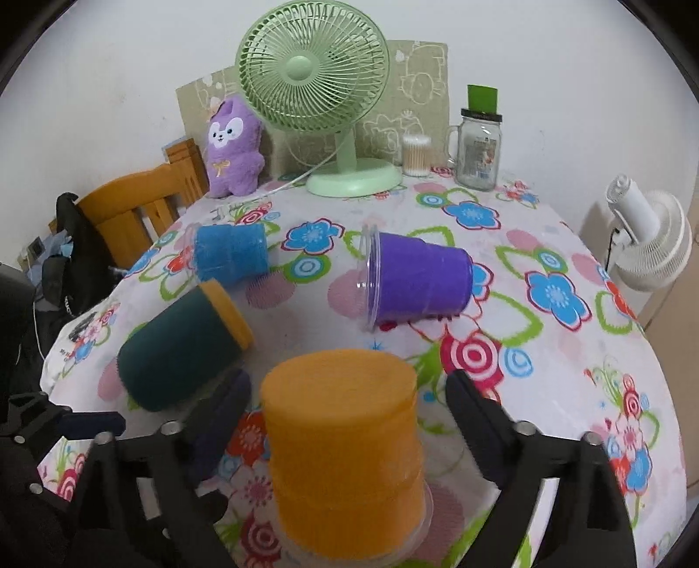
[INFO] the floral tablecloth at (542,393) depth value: 6 in
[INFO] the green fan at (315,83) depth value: 10 in
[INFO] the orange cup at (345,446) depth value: 3 in
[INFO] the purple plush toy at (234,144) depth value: 17 in
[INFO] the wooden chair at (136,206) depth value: 23 in
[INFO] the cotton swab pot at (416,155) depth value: 18 in
